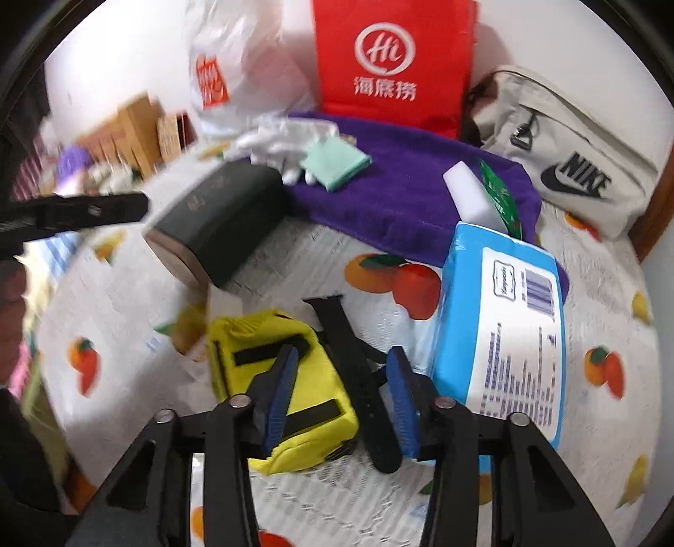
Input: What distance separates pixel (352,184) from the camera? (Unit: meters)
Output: It's about 0.285 meters away.
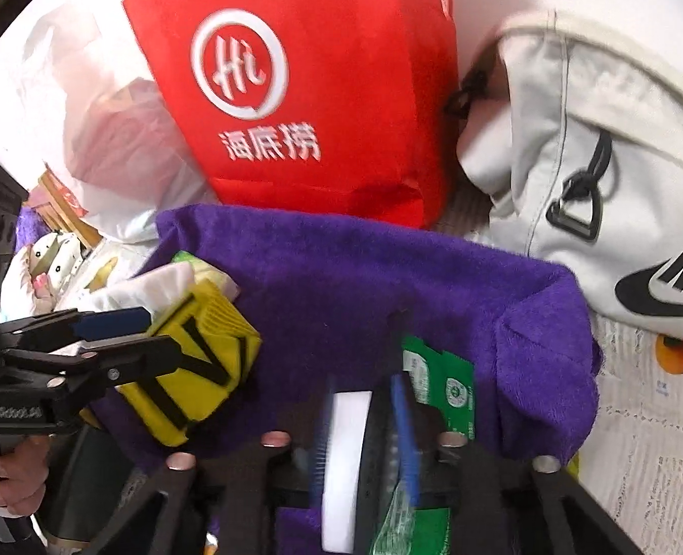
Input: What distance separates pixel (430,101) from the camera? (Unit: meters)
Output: It's about 0.163 meters away.
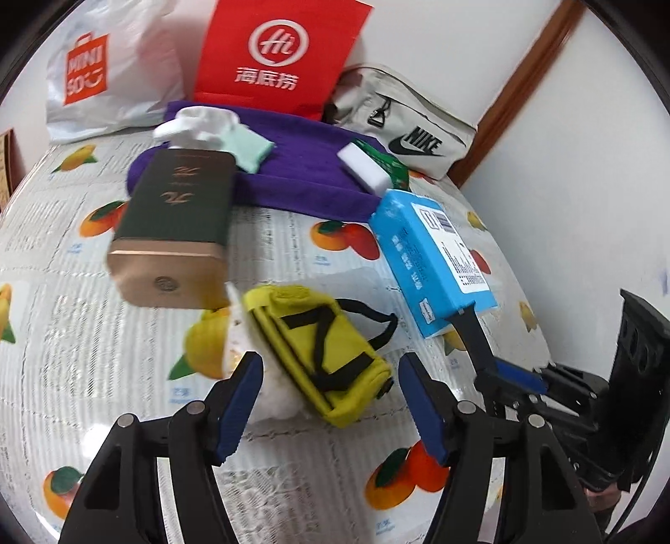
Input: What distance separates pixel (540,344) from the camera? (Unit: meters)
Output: It's about 0.349 meters away.
